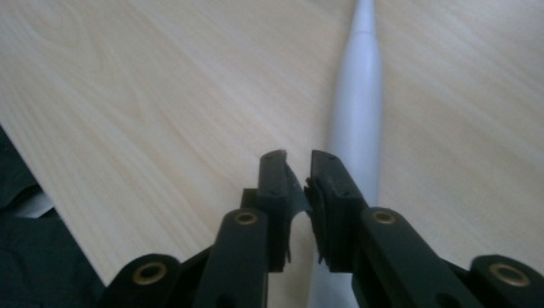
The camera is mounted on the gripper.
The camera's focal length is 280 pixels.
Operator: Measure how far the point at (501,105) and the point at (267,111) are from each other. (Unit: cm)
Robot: A string stretched from the point at (501,105) to the point at (267,111) would measure 13.0 centimeters.
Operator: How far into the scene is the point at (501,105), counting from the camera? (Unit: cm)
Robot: The camera is separated from the point at (501,105) by 15.4 centimeters.
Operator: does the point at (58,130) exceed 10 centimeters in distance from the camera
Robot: Yes.
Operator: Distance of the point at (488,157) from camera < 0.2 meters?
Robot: Yes.
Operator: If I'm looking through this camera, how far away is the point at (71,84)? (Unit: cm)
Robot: The estimated depth of the point at (71,84) from the camera is 17.3 centimeters.
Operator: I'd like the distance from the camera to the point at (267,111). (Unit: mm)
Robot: The point at (267,111) lies at roughly 159 millimeters from the camera.
